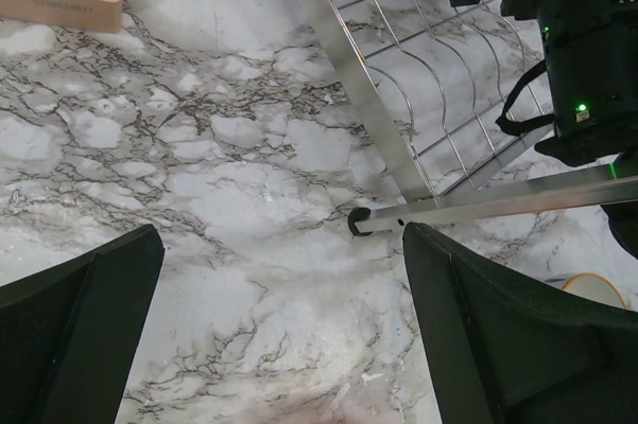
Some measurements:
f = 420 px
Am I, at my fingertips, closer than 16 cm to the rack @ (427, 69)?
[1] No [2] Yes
[1] No
